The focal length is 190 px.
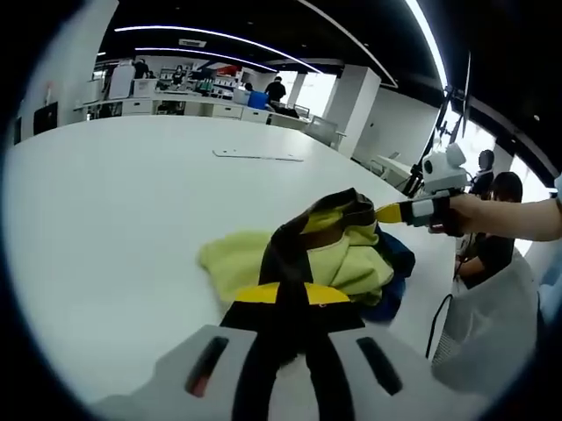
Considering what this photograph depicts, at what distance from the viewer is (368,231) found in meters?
0.21

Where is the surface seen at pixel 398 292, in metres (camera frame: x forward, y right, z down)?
(0.188, 0.139, 0.112)

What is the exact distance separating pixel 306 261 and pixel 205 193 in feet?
0.69

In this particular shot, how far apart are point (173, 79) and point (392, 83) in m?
6.13

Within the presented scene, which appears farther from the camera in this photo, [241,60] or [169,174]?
[241,60]

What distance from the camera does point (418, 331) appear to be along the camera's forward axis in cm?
15.7

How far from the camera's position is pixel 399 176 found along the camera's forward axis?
7.132 feet

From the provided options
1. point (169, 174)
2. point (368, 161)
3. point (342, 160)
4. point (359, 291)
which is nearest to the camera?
point (359, 291)

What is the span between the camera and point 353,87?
3628mm

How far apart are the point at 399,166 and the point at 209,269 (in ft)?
8.20

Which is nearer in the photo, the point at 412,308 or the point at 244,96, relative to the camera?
the point at 412,308

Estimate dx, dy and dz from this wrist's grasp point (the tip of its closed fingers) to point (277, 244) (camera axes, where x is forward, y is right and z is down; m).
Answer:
(0.014, -0.007, -0.021)

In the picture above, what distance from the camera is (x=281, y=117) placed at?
2.65 metres

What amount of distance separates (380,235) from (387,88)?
5755 mm

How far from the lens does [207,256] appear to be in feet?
0.59

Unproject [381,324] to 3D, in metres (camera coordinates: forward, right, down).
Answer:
(0.165, 0.109, 0.140)

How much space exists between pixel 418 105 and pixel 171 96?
545.1cm

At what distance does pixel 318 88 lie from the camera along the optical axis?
508.9 cm

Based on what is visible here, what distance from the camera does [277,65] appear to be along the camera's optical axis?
225.90 inches

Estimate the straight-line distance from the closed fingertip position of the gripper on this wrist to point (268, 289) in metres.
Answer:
0.03

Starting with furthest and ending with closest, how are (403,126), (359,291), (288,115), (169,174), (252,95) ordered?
(403,126) > (288,115) > (252,95) > (169,174) > (359,291)

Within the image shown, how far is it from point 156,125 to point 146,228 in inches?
23.04

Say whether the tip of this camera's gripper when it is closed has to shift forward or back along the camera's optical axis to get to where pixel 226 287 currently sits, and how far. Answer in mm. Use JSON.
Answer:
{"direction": "forward", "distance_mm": 35}

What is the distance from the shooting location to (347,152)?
450.6 centimetres

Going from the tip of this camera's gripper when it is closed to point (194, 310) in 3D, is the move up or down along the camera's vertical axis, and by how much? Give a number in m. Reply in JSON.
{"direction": "down", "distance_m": 0.041}

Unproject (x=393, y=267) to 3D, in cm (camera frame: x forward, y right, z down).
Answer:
(21.8, 14.5, 8.6)

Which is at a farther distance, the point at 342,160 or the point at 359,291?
the point at 342,160
